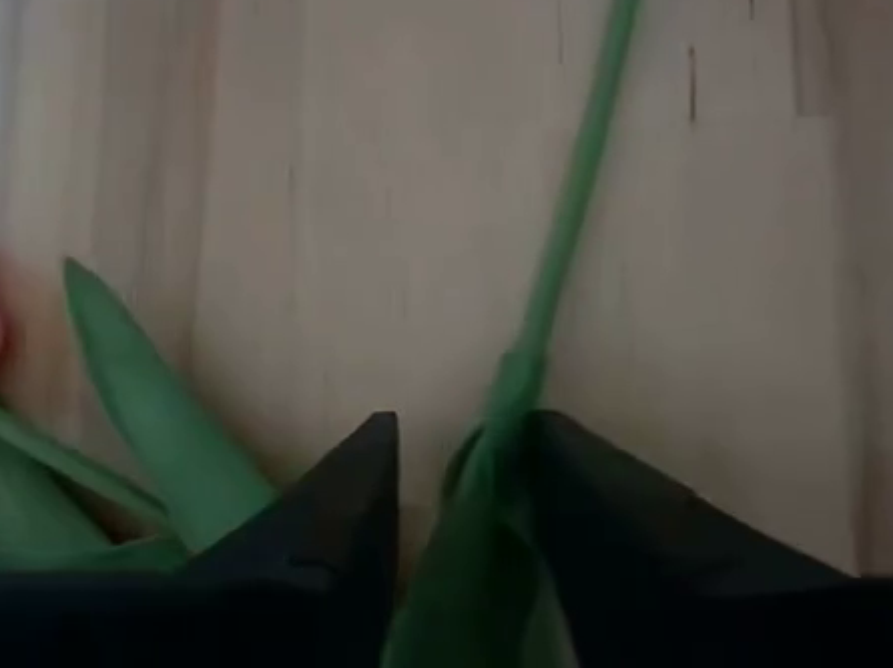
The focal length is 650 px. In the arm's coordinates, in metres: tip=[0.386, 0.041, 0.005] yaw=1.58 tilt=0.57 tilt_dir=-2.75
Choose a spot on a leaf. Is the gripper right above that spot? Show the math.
Leaf: at (470, 504)
Where the gripper would land: (475, 448)
Offset right in the image ≈ 0.000 m
Offset up in the image ≈ -0.009 m
Image right, in the arm's axes = (cos(yaw), sin(yaw)) = (cos(1.58), sin(1.58)) = (-0.009, 1.000)
Image up, in the arm's axes = (-sin(yaw), cos(yaw)) = (-1.000, -0.009)
Move = offset right · image right + offset up · image up = 0.000 · (-0.009, 1.000) + (-0.009) · (-1.000, -0.009) = (0.009, 0.000) m
Goal = tip + move = (0.386, 0.041) + (0.009, 0.000) = (0.395, 0.041) m
Distance to move = √(0.009² + 0.000²) = 0.009 m
Lined up (within 0.02 m)? 0.009 < 0.02, so yes
